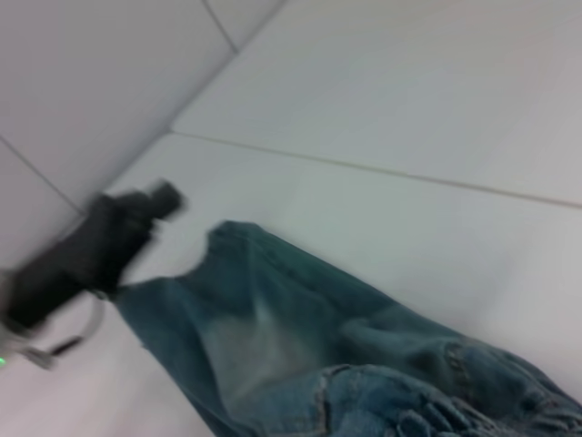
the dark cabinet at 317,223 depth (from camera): Not in view.
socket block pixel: Socket block not found.
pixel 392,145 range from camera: 23 inches.
